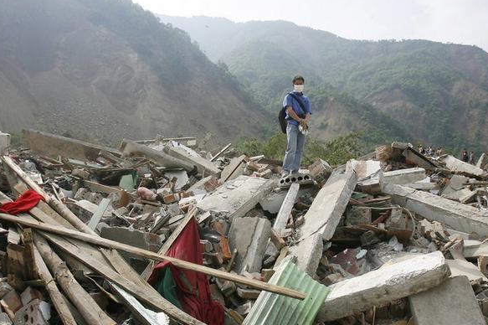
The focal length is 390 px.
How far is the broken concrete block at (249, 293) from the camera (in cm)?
324.8
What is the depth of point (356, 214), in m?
4.49
